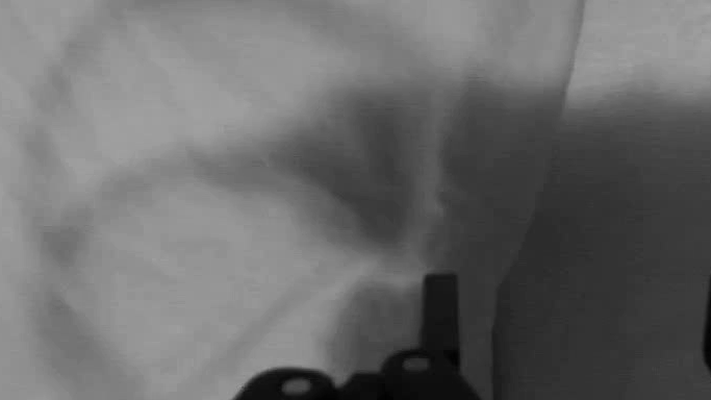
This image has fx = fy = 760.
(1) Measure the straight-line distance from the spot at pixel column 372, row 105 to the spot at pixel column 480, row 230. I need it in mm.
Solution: 50
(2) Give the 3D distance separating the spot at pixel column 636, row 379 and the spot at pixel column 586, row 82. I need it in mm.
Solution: 116
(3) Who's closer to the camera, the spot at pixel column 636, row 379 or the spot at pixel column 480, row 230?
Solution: spot at pixel column 480, row 230
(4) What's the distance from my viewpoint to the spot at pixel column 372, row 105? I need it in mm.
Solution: 232
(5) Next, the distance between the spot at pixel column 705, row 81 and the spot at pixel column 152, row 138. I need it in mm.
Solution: 194
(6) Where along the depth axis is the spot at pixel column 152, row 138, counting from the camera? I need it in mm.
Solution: 248
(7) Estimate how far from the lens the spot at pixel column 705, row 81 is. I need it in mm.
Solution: 270
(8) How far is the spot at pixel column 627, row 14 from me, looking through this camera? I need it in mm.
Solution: 277
